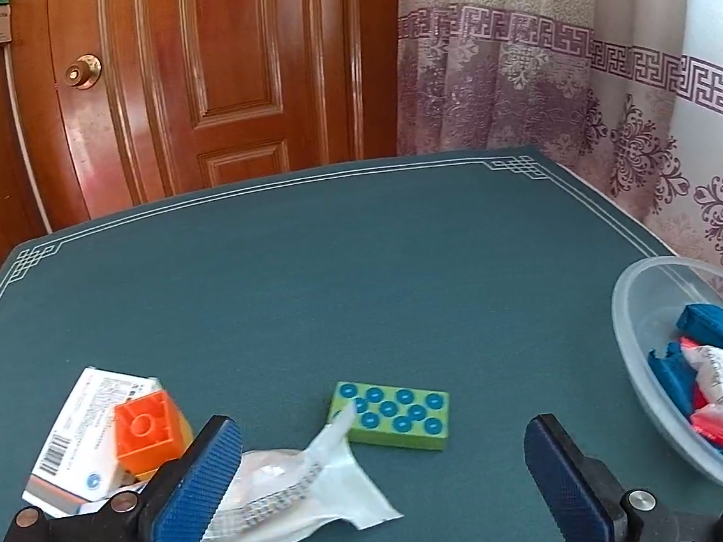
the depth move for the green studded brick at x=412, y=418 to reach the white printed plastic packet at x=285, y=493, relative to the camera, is closer
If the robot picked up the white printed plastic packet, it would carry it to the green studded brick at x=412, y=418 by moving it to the right in the frame.
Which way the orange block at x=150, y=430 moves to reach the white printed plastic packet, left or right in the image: right.
